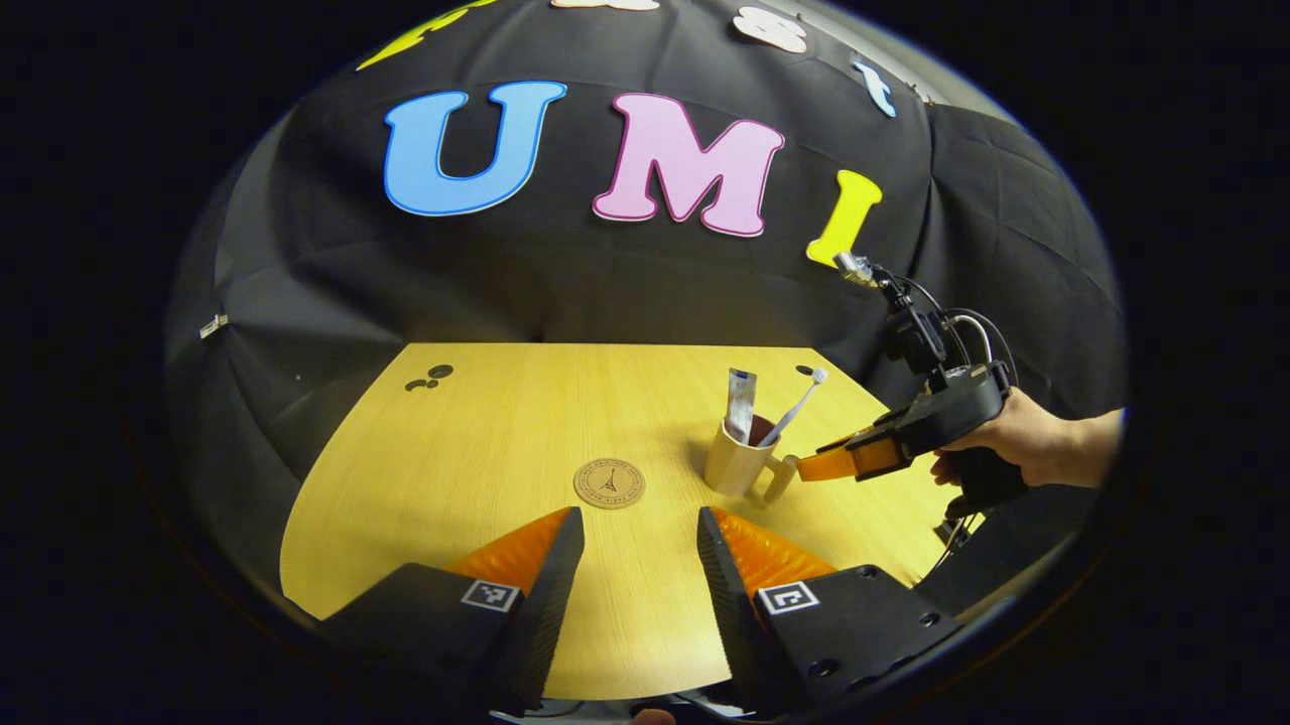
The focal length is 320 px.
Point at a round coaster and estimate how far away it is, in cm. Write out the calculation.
Pixel: (609, 483)
Endpoints: (573, 484), (644, 484)
Span in pixels = 644 - 573 = 71 px
True span ≈ 9.0 cm
Distance = focal length · true span / span in pixels = 320 · 9.0 / 71 = 40.6 cm
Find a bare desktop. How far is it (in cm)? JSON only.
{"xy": [423, 473], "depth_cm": 33.6}
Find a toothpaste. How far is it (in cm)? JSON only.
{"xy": [741, 401], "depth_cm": 35.9}
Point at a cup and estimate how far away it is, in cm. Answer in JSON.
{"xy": [736, 460], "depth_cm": 35.6}
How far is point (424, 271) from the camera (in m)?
0.496
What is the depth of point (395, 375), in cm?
51.4
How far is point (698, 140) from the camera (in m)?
0.454
